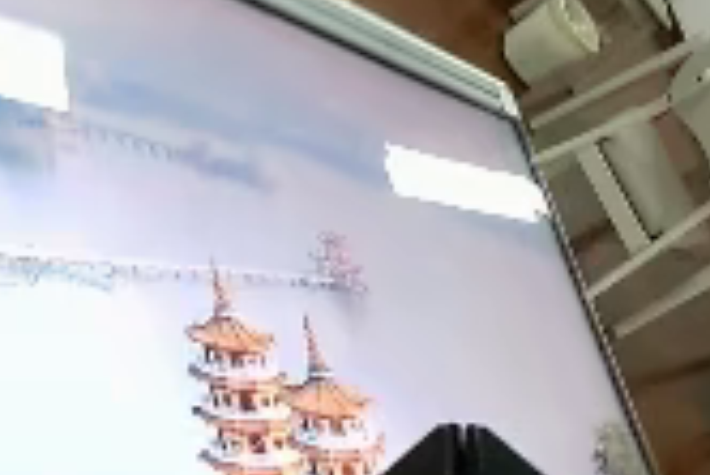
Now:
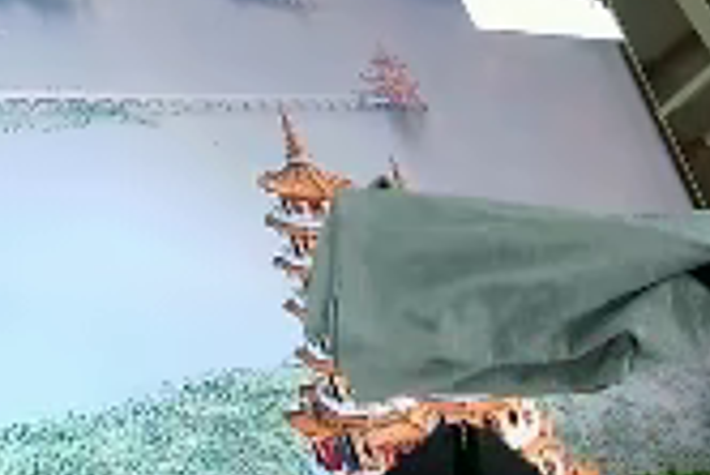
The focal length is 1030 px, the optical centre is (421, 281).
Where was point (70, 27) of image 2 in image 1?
[30, 182]
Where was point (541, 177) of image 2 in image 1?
[475, 371]
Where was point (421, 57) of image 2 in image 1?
[369, 241]
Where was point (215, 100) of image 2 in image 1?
[167, 268]
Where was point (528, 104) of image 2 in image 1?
[467, 296]
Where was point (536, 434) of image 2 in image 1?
out of view
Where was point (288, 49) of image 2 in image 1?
[243, 222]
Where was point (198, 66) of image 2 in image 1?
[153, 232]
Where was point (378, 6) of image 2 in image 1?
[333, 187]
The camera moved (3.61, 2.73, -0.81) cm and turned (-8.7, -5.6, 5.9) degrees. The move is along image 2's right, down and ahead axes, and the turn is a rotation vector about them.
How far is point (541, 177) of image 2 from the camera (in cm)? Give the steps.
In image 1: (475, 371)
Lens distortion: small
Corrected for the turn = (475, 371) rotated by (8.7, 5.6, -5.9) degrees = (578, 203)
Parallax in x = 578 - 541 = 37 px
Pixels from centre = 578 - 421 = 157 px
Depth = (focal length × move right - pixels from centre × move ahead) / parallax = (1030 × 3.61 - 157 × (-0.81)) / 37 = (3718.3 - (-127.17)) / 37 = 3845.47 / 37 = 103.9 cm
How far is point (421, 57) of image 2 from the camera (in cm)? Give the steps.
In image 1: (369, 241)
Lens distortion: small
Corrected for the turn = (369, 241) rotated by (8.7, 5.6, -5.9) degrees = (458, 83)
Parallax in x = 458 - 421 = 37 px
Pixels from centre = 458 - 421 = 37 px
Depth = (focal length × move right - pixels from centre × move ahead) / parallax = (1030 × 3.61 - 37 × (-0.81)) / 37 = (3718.3 - (-29.97)) / 37 = 3748.27 / 37 = 101.3 cm
